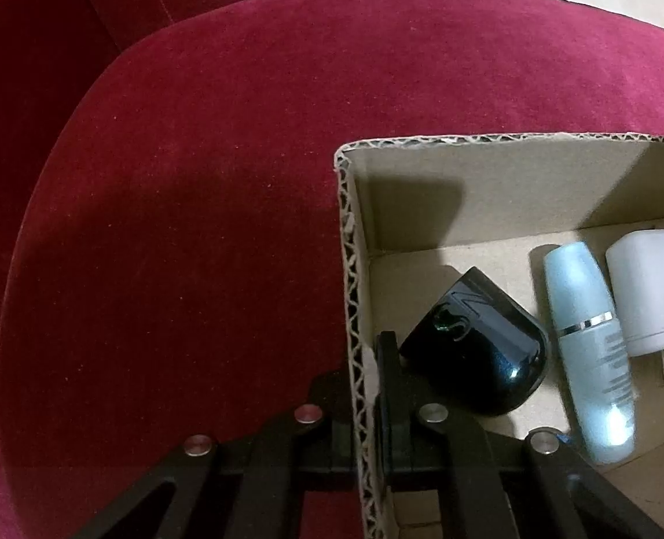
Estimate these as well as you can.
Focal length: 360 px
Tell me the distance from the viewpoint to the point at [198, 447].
7 cm
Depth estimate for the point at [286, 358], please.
14 cm
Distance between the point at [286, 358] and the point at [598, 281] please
12 cm
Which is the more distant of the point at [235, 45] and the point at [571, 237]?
the point at [235, 45]
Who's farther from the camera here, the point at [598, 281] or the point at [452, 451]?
the point at [598, 281]
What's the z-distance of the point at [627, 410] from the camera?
9 cm
